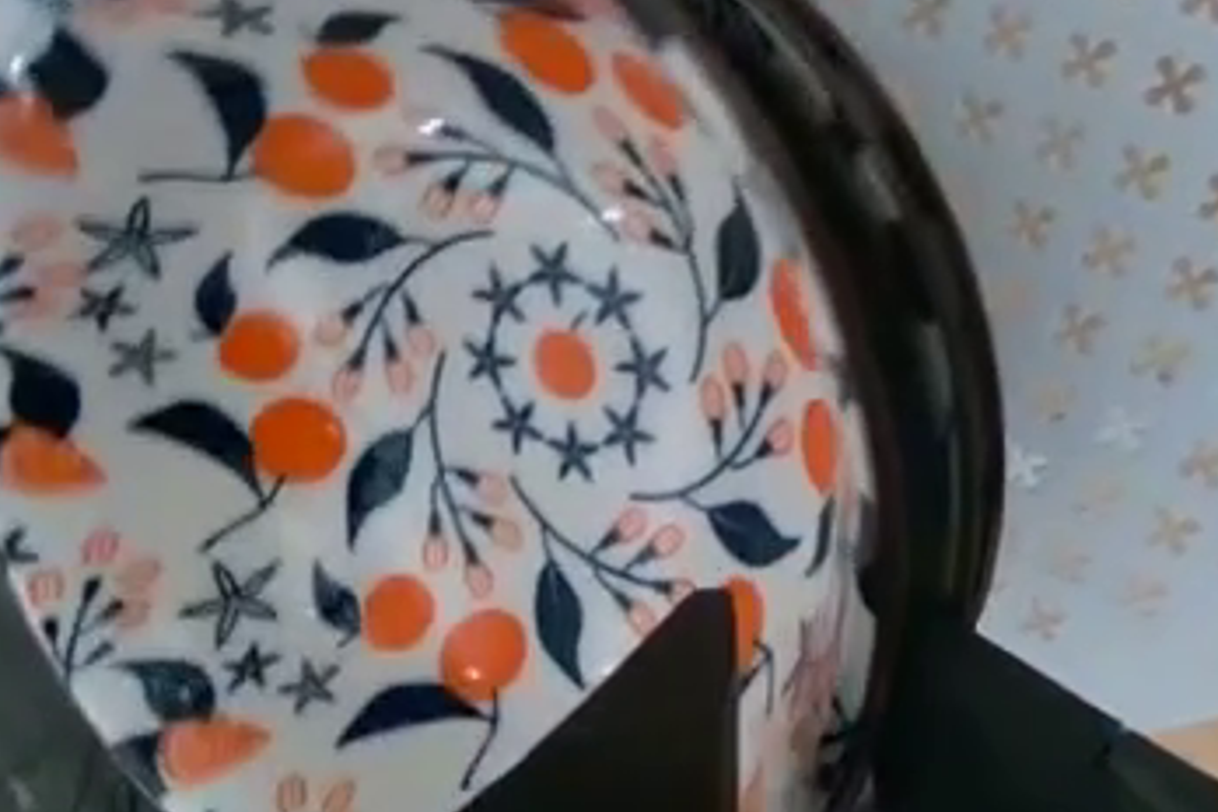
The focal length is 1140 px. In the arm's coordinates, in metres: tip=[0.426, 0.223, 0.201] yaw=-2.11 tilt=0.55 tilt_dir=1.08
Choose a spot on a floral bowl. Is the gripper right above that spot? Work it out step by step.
Floral bowl: pixel (400, 334)
Going straight down, the gripper lands at: (1033, 425)
Error right in the image ~ -0.076 m
Error up in the image ~ 0.015 m
Image right, in the arm's axes = (cos(yaw), sin(yaw)) = (cos(-2.11), sin(-2.11)) = (-0.513, -0.858)
Image up, in the arm's axes = (-sin(yaw), cos(yaw)) = (0.858, -0.513)
Move = error right * image right + error up * image up = -0.076 * (-0.513, -0.858) + 0.015 * (0.858, -0.513) = (0.052, 0.058) m
Goal = tip + move = (0.426, 0.223) + (0.052, 0.058) = (0.478, 0.281) m
Length of the move = sqrt(0.052**2 + 0.058**2) = 0.078 m
Lined up (within 0.02 m)? 0.078 >= 0.02, so no
